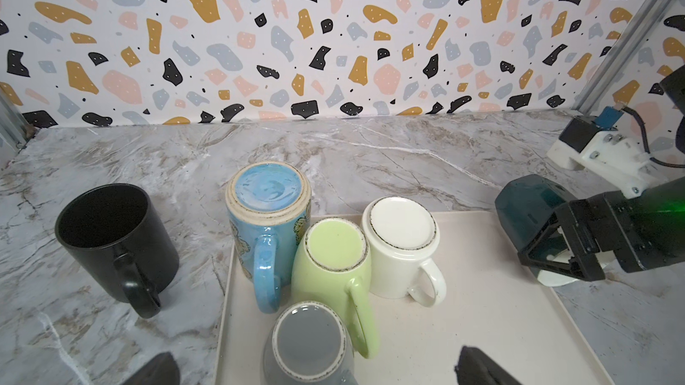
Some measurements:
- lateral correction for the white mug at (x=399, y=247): right
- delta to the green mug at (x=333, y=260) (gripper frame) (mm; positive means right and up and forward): [12, -60, 131]
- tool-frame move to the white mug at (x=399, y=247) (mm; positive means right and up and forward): [78, -73, 168]
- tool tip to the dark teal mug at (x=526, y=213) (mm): 329
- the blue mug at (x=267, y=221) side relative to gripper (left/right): left
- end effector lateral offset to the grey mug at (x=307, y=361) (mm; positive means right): -8
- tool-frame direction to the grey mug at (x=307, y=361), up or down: down
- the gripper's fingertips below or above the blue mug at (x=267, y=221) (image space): below
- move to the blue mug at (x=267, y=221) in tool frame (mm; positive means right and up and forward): [-46, -39, 156]
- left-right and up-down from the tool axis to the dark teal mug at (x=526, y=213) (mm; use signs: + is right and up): [235, -67]
